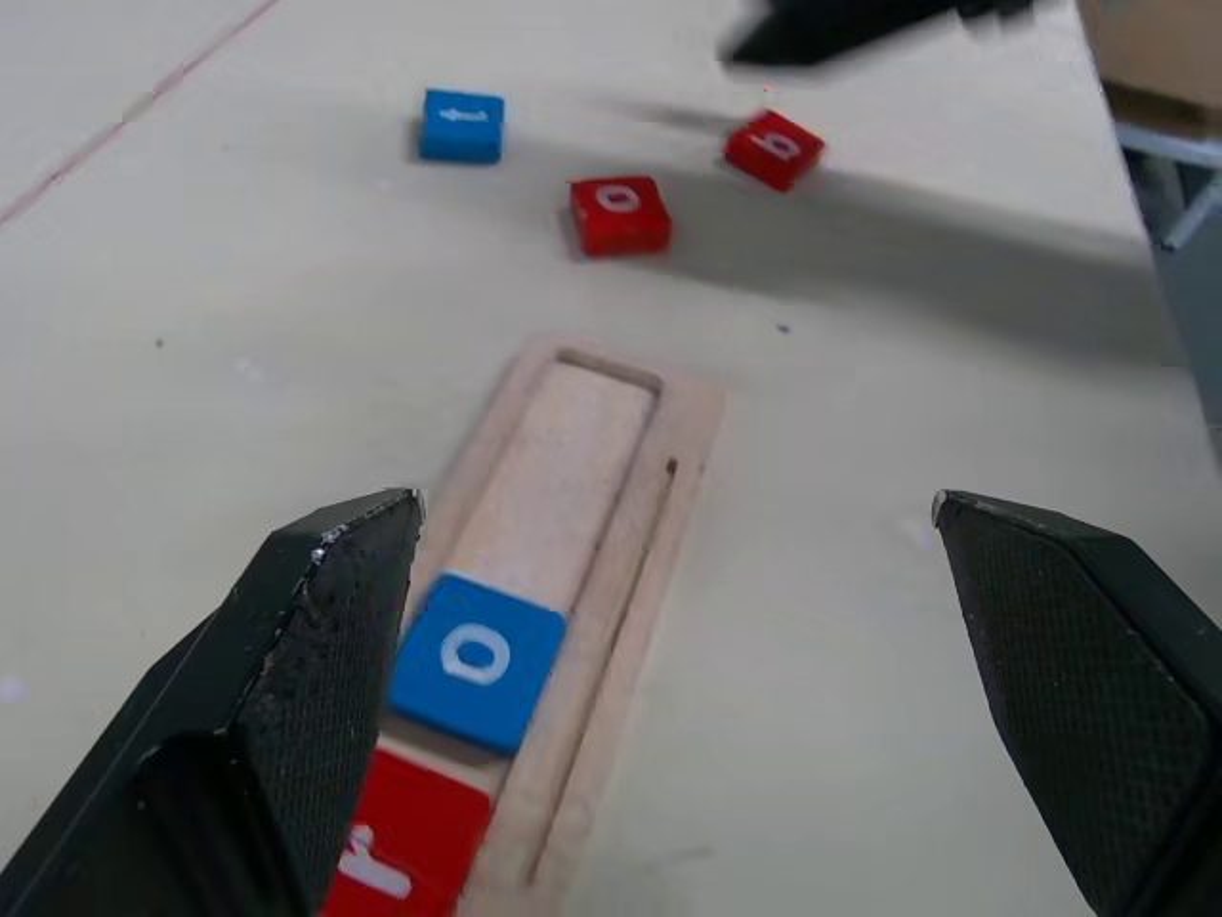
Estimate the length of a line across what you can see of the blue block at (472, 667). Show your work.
True size: about 3.1 cm
Edge pixels: (448, 730), (501, 593)
Size in pixels = sqrt((501 - 448)^2 + (730 - 593)^2) = 147 px
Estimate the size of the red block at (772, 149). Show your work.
True size: about 3.0 cm
Edge pixels: (739, 130), (807, 169)
Size in pixels = sqrt((807 - 739)^2 + (169 - 130)^2) = 78 px
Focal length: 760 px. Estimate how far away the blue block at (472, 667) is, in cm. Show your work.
Distance from the camera = focal length * true size / size in pixels = 760 * 3.1 / 147 = 16.0 cm
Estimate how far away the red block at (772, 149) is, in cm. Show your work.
Distance from the camera = focal length * true size / size in pixels = 760 * 3.0 / 78 = 29.2 cm
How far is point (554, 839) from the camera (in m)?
0.144
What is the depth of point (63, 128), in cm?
23.9
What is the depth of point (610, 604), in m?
0.173
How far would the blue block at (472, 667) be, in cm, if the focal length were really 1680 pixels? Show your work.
Distance from the camera = focal length * true size / size in pixels = 1680 * 3.1 / 147 = 35.4 cm
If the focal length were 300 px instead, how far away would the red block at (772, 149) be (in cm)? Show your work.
Distance from the camera = focal length * true size / size in pixels = 300 * 3.0 / 78 = 11.5 cm
